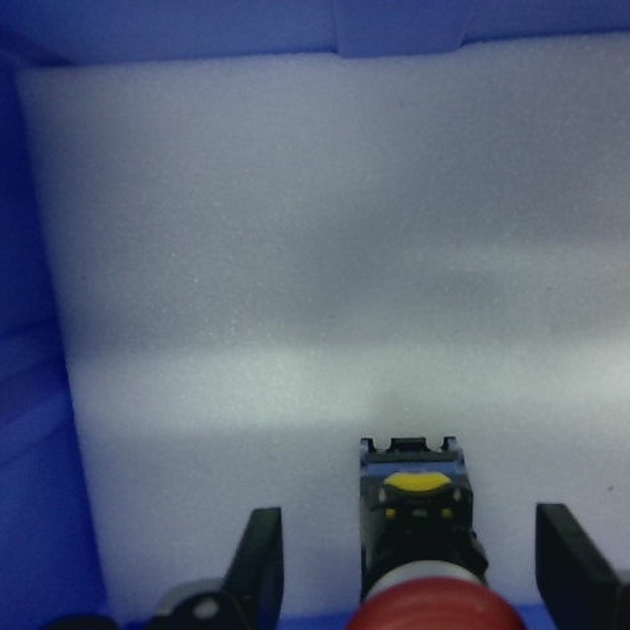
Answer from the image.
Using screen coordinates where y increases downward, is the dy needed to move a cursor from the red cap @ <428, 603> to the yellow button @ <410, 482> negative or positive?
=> negative
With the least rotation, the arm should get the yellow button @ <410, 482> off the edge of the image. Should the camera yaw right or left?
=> left
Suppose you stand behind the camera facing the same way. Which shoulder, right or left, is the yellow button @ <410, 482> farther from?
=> left
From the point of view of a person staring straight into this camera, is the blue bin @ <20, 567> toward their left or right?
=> right
